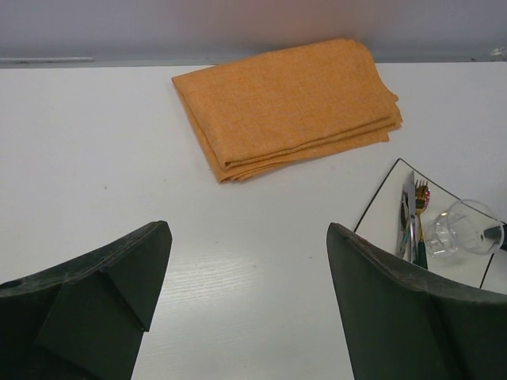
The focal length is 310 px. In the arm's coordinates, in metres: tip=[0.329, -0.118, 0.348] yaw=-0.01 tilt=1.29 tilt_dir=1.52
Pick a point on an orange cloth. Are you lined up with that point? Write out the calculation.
Orange cloth: at (266, 111)
Going straight down, the gripper lands at: (221, 291)
Gap right in the picture ~ 0.064 m
Gap up in the picture ~ 0.309 m
Picture right, in the arm's axes = (cos(yaw), sin(yaw)) = (cos(-0.01), sin(-0.01)) = (1.000, -0.010)
Picture up, in the arm's axes = (-sin(yaw), cos(yaw)) = (0.010, 1.000)
Move = gap right * picture right + gap up * picture up = 0.064 * (1.000, -0.010) + 0.309 * (0.010, 1.000) = (0.067, 0.308) m
Target = tip + move = (0.329, -0.118) + (0.067, 0.308) = (0.396, 0.190) m
Distance to move = sqrt(0.067**2 + 0.308**2) = 0.315 m
Lined up (within 0.02 m)? 0.315 >= 0.02, so no
